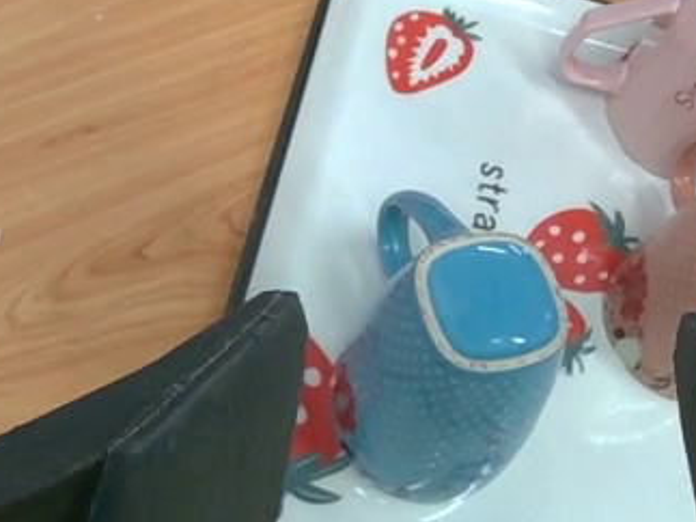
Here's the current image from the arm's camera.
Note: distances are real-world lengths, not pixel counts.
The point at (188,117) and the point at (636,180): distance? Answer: 0.226m
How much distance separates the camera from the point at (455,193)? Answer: 0.450m
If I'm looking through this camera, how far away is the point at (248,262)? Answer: 0.402m
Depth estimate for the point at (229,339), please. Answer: 0.125m
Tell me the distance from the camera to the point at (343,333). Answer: 0.408m
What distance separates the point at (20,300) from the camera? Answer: 0.399m
